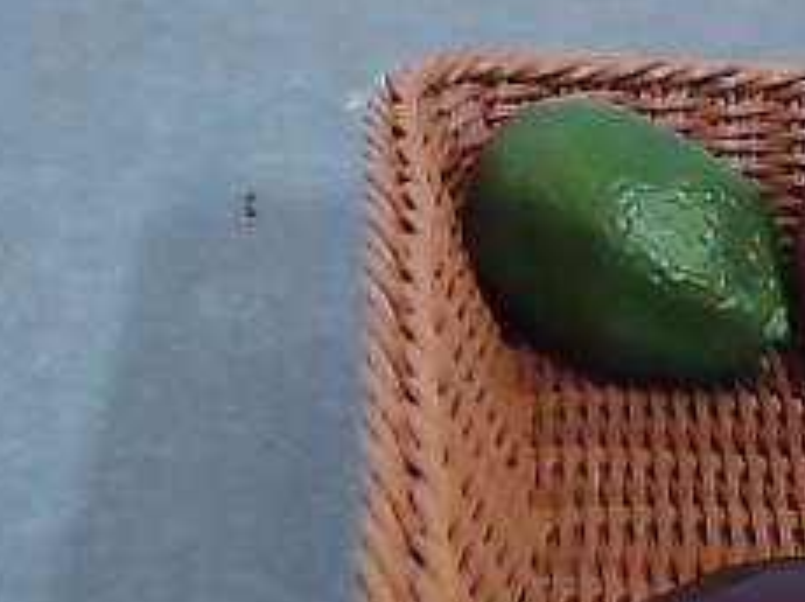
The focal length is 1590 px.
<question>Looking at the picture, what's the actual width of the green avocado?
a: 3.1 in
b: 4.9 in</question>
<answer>a</answer>
